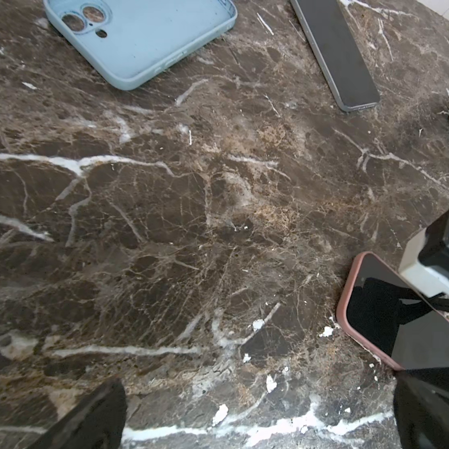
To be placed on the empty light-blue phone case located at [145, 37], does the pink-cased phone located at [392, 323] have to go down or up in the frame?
up

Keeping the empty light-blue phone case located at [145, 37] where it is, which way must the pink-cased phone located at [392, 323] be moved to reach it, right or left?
left

